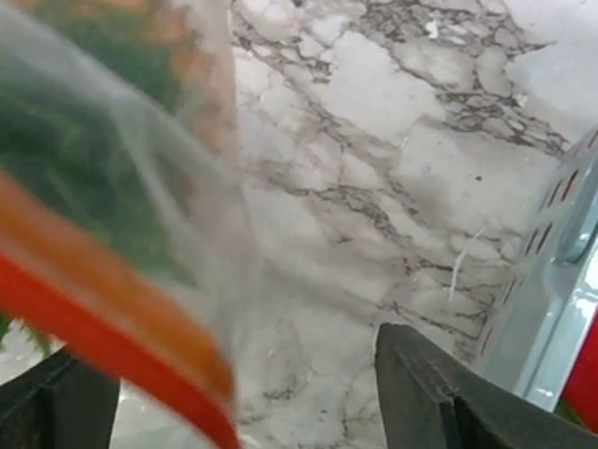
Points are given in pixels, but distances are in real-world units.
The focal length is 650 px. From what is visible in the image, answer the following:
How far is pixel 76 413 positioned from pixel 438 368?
0.210ft

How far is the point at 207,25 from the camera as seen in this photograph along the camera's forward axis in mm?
335

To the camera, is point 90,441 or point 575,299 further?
point 575,299

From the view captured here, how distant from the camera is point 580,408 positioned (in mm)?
198

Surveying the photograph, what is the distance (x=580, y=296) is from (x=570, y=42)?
8.24 inches

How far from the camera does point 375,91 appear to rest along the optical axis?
1.074 feet

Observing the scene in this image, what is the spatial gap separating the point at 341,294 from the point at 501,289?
0.077m

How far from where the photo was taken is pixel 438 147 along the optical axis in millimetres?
323

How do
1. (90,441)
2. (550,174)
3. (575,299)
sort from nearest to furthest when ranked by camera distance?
(90,441) → (575,299) → (550,174)

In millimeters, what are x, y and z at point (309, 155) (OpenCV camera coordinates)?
(5, -34, 328)

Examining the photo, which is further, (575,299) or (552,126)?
(552,126)

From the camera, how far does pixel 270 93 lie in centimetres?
33.2

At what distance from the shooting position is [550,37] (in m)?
0.322

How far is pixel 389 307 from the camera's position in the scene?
1.051 feet

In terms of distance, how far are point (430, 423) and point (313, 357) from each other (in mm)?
223

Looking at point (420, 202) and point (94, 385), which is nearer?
point (94, 385)

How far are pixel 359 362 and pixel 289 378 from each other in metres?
0.036

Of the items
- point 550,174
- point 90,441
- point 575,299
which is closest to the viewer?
point 90,441

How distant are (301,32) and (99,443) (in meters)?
0.252

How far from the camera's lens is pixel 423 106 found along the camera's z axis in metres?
0.325

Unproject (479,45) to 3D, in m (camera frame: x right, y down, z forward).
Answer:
(0.088, -0.087, 0.324)

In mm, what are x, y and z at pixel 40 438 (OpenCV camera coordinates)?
(-39, 32, 95)

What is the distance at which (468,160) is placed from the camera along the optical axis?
0.321 m
